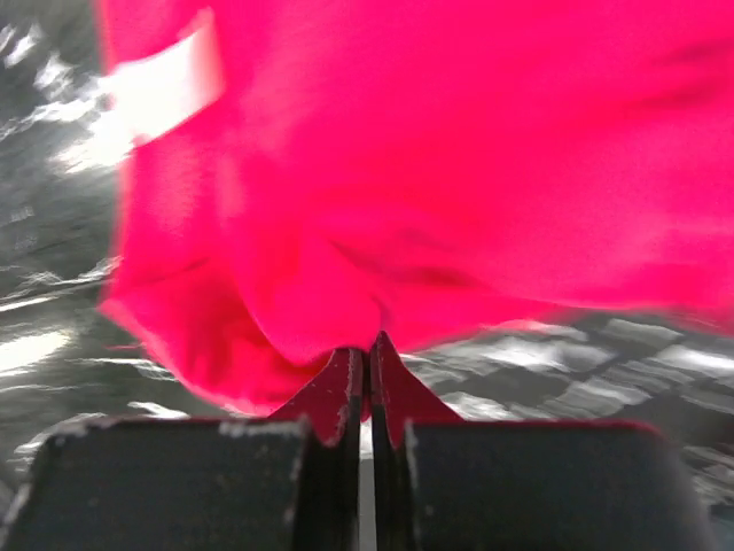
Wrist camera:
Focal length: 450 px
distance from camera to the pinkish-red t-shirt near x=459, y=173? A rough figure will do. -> roughly 164 mm
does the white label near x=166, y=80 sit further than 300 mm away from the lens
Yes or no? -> no
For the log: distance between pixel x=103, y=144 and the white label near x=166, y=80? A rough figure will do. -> roughly 33 mm
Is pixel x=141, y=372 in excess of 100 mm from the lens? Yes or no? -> yes
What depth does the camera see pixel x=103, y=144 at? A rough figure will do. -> roughly 155 mm
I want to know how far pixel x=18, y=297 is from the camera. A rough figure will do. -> roughly 178 mm
